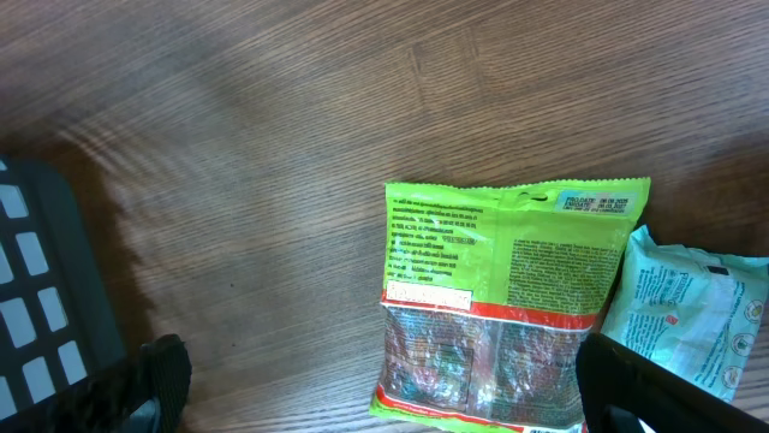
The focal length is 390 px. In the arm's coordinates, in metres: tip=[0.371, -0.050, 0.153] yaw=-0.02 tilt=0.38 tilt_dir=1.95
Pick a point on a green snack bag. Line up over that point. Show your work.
Green snack bag: at (502, 253)
Spot straight below the gripper: (420, 252)
Offset right in the image ≈ 0.047 m
Offset up in the image ≈ 0.001 m
Image right, in the arm's axes = (cos(yaw), sin(yaw)) = (cos(-0.02), sin(-0.02)) = (1.000, -0.020)
Image up, in the arm's axes = (-sin(yaw), cos(yaw)) = (0.020, 1.000)
Move = offset right · image right + offset up · image up = 0.047 · (1.000, -0.020) + 0.001 · (0.020, 1.000) = (0.047, 0.000) m
New position = tip + move = (0.371, -0.050) + (0.047, 0.000) = (0.418, -0.050) m
Length of the move = √(0.047² + 0.000²) = 0.047 m
Lined up already (within 0.02 m)? 0.047 ≥ 0.02, so no
